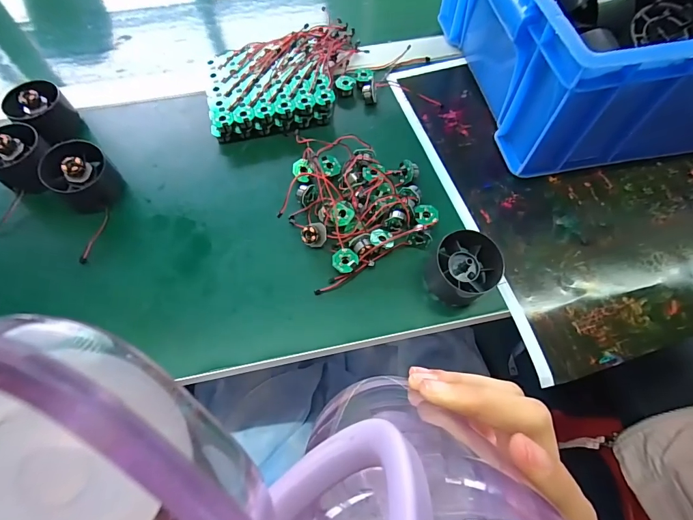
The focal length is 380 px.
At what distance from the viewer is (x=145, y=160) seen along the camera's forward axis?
14.60 inches

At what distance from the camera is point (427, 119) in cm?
39.5

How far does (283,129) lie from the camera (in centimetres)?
38.5

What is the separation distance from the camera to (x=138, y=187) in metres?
0.36

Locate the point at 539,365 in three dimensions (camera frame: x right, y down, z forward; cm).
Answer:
(14.7, 8.1, 29.3)

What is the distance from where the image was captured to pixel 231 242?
1.094 ft

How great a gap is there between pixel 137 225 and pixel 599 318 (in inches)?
15.66

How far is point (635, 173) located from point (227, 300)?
39.4 centimetres

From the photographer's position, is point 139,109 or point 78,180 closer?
point 78,180

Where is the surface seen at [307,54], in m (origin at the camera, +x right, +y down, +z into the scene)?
(-0.041, -0.213, 0.397)

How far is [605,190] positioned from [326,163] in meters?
0.26

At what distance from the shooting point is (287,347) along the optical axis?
0.947ft

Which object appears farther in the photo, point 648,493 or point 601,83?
point 648,493

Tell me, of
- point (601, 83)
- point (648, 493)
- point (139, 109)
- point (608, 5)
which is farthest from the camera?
point (648, 493)

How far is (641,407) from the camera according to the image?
1.648ft

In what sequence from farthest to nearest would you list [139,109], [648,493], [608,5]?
[648,493], [139,109], [608,5]

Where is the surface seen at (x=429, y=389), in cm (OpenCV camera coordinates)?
(3.4, 5.3, 15.7)

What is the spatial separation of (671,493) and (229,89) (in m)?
0.66

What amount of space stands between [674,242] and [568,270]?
10.4cm

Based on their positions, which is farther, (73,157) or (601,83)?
(73,157)

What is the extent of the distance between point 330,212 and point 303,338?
10.7 centimetres

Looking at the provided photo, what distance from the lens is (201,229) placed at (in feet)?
1.11

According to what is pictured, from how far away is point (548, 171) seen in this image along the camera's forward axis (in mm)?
362
